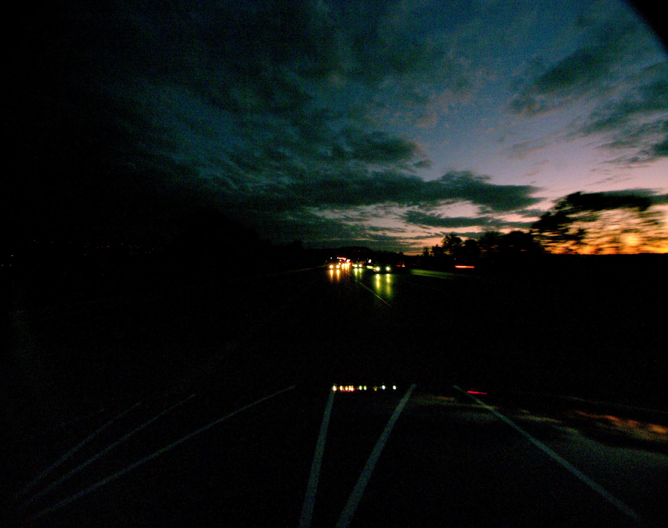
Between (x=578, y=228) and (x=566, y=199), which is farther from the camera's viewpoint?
(x=578, y=228)

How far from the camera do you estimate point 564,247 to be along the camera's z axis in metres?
37.0

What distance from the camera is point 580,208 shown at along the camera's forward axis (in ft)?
96.1

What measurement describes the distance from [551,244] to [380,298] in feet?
129

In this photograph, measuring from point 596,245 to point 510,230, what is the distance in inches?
604

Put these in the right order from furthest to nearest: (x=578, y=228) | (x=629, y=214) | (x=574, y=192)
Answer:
(x=578, y=228) → (x=574, y=192) → (x=629, y=214)

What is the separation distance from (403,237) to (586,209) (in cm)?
2244

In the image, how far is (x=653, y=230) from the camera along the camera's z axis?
26439 millimetres

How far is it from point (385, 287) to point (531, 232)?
132ft

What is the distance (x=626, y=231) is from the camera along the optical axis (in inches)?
1007

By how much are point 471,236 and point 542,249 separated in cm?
2148

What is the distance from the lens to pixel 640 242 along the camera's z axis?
24679 mm

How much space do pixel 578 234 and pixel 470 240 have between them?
25787 millimetres

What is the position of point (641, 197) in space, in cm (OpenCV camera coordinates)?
(3345, -753, 2561)

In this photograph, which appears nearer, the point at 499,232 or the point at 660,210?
the point at 660,210

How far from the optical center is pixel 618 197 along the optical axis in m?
26.9

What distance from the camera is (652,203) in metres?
24.3

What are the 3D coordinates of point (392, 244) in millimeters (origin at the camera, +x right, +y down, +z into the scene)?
(10071, -3917, 41663)

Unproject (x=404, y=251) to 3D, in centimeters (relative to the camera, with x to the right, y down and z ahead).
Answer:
(1204, -260, 4098)

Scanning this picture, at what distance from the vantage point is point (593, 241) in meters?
28.4

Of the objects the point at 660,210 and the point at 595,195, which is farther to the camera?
the point at 595,195

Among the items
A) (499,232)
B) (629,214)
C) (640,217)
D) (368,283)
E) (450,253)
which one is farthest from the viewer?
(450,253)

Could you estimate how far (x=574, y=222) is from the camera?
29564 millimetres
